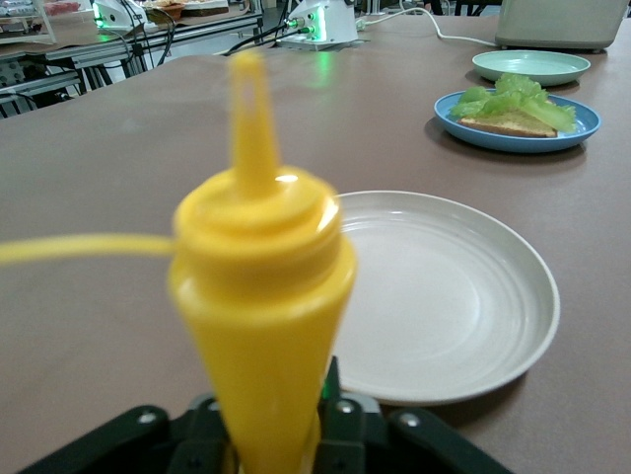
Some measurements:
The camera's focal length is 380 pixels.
The planar move that aligns the end effector with the yellow squeeze bottle is 0 centimetres to the left and 6 centimetres up.
